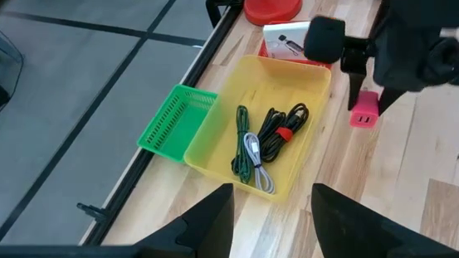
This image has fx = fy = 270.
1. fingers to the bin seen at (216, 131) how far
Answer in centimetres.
42.8 centimetres
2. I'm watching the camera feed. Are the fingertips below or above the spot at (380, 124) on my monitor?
below
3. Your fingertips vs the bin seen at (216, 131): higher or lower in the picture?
lower
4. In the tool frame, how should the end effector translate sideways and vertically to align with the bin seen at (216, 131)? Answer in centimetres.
left 7.7 centimetres, down 9.1 centimetres
